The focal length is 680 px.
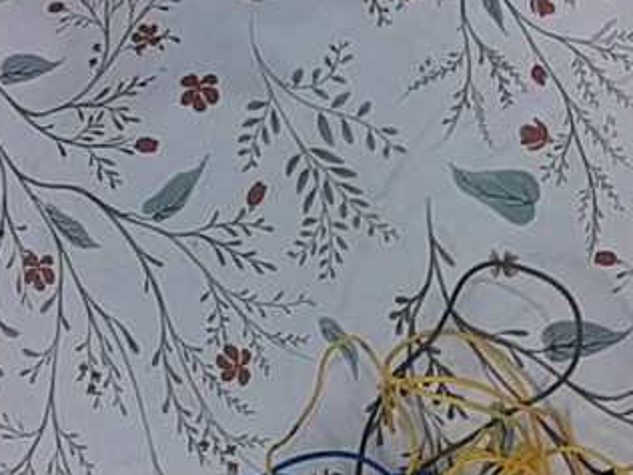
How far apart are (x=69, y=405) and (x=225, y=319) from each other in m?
0.07

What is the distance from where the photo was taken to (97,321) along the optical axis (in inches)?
9.94

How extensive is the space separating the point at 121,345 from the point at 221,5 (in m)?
0.14

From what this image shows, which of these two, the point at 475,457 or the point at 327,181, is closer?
the point at 475,457

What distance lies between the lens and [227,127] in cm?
25.7

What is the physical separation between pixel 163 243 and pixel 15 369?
82mm

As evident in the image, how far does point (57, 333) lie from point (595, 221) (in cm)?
20.8

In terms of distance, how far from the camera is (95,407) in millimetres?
248

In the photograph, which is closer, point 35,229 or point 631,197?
point 631,197

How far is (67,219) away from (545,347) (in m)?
0.19

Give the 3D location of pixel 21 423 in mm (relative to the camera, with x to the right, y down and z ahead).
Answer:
(-118, 75, 251)

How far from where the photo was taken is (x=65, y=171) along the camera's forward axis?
264mm

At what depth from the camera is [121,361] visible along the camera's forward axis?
24.9 cm

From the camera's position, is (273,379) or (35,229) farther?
(35,229)

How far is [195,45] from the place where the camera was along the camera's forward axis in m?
0.27

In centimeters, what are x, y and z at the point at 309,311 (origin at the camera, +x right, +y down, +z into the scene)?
(-0.3, 2.6, 24.3)

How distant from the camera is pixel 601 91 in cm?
24.0

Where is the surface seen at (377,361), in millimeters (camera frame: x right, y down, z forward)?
(21, 44, 237)

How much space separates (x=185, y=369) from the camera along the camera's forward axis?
245 mm

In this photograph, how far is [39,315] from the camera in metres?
0.26
